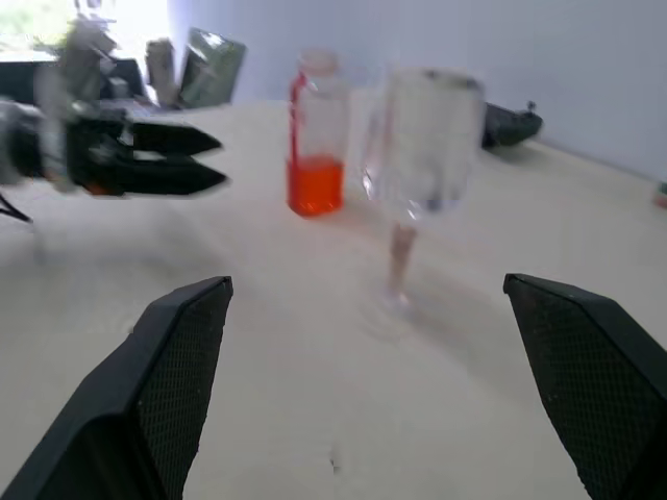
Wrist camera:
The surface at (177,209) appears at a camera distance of 43.2 cm.
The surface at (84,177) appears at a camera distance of 29.4 cm.
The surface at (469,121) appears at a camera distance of 22.7 cm.
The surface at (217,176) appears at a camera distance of 30.2 cm.
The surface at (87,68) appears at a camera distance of 27.7 cm.
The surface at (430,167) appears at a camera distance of 23.3 cm.
